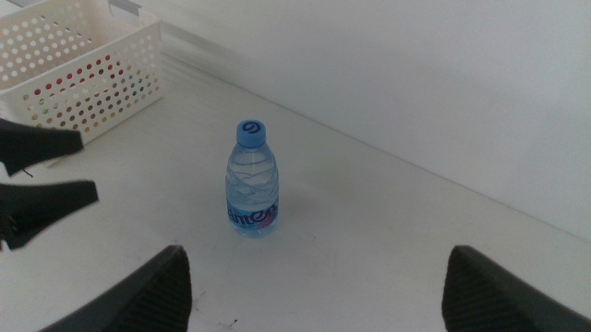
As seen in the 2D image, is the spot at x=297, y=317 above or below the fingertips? below
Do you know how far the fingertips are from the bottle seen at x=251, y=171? about 350 millimeters
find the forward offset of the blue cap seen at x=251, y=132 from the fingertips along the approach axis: about 326 millimeters
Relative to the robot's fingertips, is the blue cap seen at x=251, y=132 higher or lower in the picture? higher
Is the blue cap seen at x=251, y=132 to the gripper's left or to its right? left
